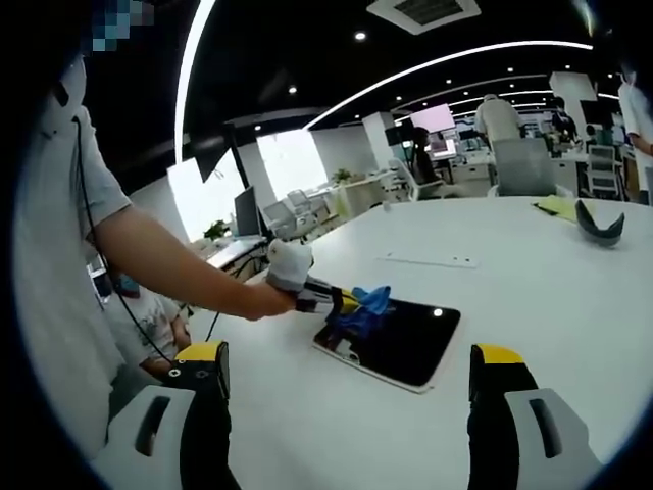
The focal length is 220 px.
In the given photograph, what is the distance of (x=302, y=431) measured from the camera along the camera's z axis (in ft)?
0.650

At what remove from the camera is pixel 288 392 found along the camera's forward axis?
0.268 m

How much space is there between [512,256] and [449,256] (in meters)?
0.163

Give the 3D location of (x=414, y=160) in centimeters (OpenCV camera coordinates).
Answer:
(78.4, -95.6, 207.5)

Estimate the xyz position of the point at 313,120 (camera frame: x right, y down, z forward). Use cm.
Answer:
(-70.8, -329.2, 475.7)

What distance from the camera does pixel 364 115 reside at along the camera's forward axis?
5.309 m

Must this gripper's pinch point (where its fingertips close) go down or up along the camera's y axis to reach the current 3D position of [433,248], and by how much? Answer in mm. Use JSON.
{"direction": "up", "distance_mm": 59}

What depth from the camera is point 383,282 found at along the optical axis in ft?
1.602

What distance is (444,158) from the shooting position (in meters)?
2.582

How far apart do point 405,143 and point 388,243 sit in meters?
3.558

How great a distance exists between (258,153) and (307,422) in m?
5.355

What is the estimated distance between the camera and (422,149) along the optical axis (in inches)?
78.61

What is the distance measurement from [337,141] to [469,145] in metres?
3.681

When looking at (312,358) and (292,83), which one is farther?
(292,83)

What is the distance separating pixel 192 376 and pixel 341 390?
24.4 cm

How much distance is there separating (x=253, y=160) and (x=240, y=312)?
508.7 centimetres

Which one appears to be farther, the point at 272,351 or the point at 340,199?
the point at 340,199

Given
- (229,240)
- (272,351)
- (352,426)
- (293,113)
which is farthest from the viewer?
(293,113)

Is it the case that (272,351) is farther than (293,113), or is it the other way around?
(293,113)

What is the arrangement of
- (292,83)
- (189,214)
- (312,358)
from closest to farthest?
(312,358) < (292,83) < (189,214)

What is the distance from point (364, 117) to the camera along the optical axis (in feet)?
17.397

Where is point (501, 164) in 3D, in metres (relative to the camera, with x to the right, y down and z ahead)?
(1.106, -0.590, 1.099)

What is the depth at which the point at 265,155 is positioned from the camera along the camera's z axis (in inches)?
182.16

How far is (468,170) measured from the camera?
214.0cm

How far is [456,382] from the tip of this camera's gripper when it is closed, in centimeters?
18.5

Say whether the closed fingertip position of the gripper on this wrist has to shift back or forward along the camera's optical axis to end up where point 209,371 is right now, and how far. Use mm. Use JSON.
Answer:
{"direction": "back", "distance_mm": 57}

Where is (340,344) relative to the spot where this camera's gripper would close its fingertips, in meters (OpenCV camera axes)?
(-0.013, 0.103, 0.210)
